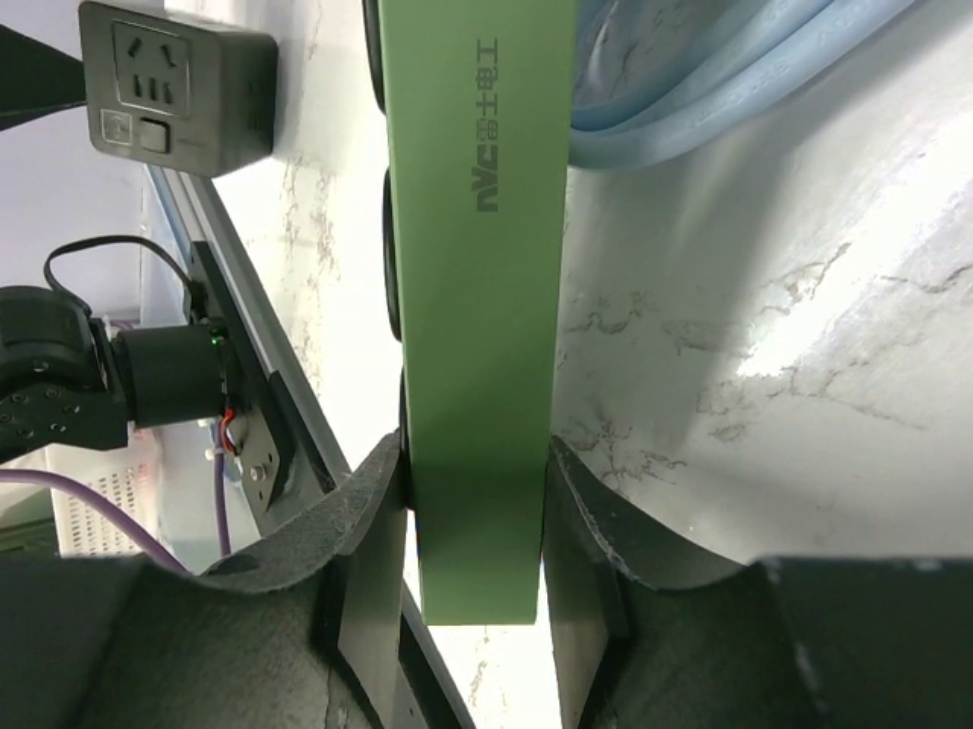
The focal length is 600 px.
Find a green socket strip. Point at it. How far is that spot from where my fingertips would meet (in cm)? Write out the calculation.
Where the fingertips would meet: at (476, 449), depth: about 14.9 cm
Green socket strip: at (478, 72), depth: about 8.7 cm
Forward = object depth - fingertip depth = 8.7 - 14.9 = -6.2 cm
Right of the fingertips: about 0.1 cm
Down from the fingertips: about -6.4 cm
Total distance = sqrt(forward^2 + right^2 + down^2) = sqrt((-6.2)^2 + 0.1^2 + (-6.4)^2) = 8.9 cm
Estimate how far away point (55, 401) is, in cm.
30.3
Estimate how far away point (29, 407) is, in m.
0.297
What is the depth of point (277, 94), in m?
0.296
